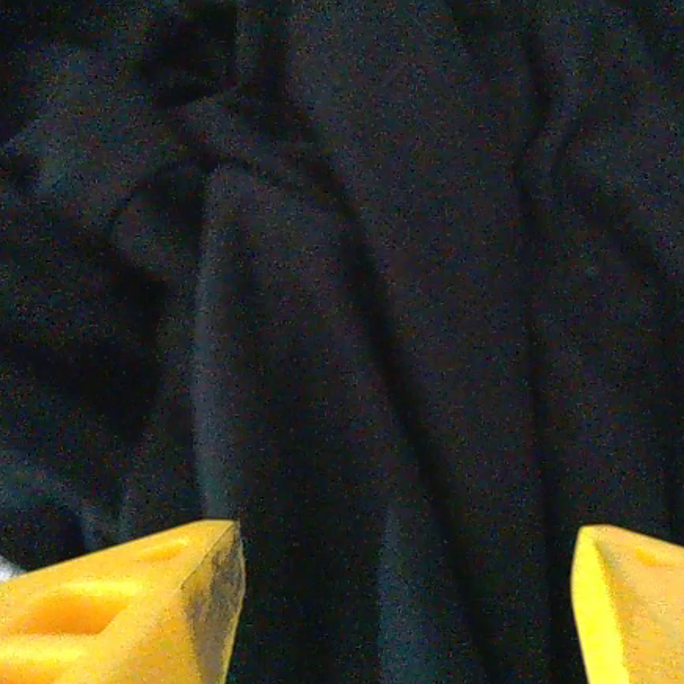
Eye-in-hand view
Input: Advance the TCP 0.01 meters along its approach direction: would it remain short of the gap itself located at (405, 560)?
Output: Yes
